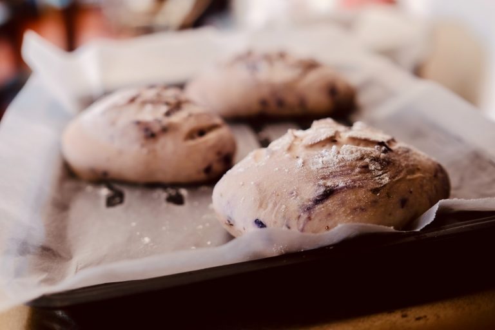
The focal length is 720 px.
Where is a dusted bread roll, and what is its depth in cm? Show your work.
Location: (329, 181)
Edge pixels: (213, 194), (446, 173)
Size in the image = sqrt((446 - 213)^2 + (194 - 173)^2) = 234 px
Real size ≈ 12.5 cm
Distance from the camera = focal length * real size / size in the image = 720 * 12.5 / 234 = 38.5 cm
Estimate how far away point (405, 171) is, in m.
0.391
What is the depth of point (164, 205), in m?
0.441
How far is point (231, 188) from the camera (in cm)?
39.4
